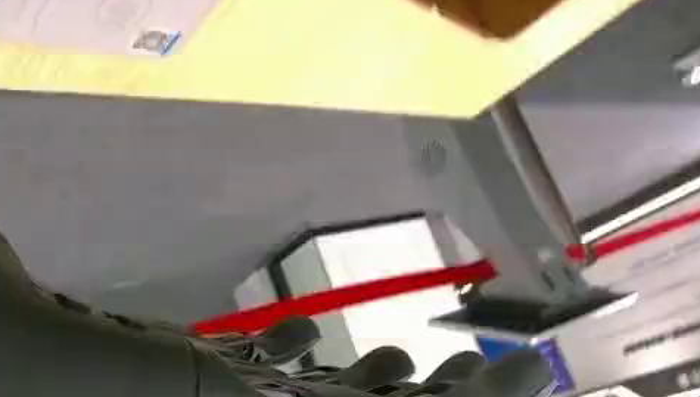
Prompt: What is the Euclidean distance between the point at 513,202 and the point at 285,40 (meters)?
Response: approximately 1.159 m

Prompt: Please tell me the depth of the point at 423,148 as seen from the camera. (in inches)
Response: approximately 65.2 in

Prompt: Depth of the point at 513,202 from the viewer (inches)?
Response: approximately 60.6 in

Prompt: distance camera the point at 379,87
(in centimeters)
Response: approximately 62.1 cm

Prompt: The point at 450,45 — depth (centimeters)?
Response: approximately 58.6 cm

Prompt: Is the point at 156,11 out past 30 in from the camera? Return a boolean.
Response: false

